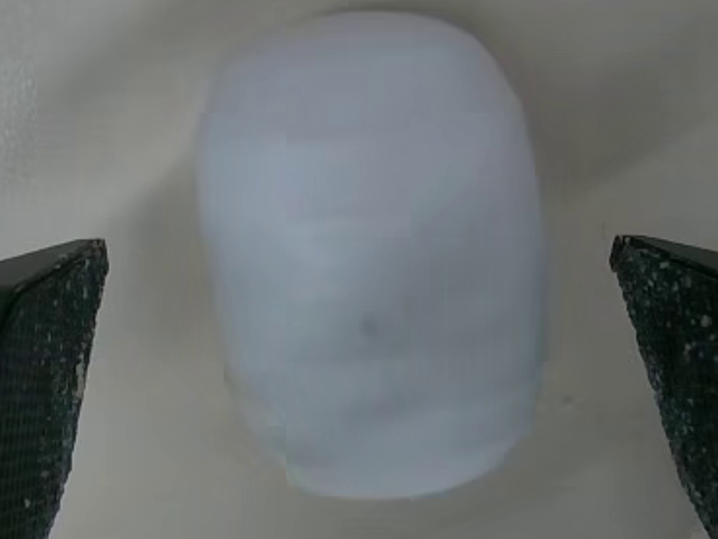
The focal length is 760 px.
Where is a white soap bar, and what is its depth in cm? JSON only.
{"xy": [372, 234], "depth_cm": 8.0}
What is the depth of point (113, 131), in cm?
11.1
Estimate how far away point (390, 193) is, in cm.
8.1
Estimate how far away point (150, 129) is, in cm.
11.1
